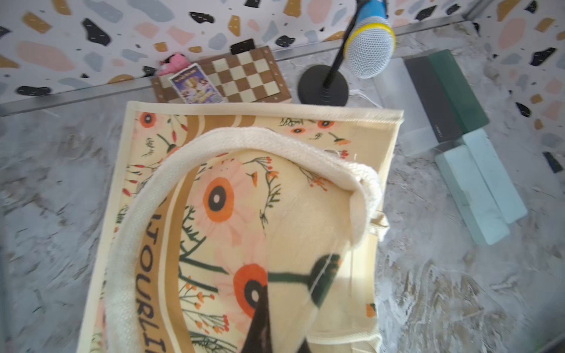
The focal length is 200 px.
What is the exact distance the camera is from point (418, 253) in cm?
40.1

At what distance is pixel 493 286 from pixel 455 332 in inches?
5.11

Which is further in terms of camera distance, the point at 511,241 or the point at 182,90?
the point at 511,241

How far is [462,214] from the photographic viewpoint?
0.424 m

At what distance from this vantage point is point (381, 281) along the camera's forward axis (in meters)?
0.379

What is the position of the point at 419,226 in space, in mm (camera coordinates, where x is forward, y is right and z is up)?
(413, 293, -82)

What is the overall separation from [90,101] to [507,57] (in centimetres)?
100.1

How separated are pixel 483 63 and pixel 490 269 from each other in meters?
0.494

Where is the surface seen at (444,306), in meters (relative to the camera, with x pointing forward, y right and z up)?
(0.387, 0.325, -0.224)

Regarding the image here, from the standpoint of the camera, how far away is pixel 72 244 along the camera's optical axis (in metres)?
0.320

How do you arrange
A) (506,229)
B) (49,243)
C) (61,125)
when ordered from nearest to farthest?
1. (49,243)
2. (61,125)
3. (506,229)

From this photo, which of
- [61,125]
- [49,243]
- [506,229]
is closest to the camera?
[49,243]

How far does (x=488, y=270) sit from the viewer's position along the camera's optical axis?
416 mm

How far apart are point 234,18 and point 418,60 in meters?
0.427

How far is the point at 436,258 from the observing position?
40.5 centimetres

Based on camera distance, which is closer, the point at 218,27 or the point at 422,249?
the point at 218,27

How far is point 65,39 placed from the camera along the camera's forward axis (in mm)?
310

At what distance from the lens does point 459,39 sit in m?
0.537

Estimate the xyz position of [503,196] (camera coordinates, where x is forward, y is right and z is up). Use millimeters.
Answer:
(427, 484, -23)

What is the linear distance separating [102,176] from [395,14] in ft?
2.357

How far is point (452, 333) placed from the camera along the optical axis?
37.9 centimetres

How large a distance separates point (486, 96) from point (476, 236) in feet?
1.149

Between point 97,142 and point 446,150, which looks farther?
point 446,150
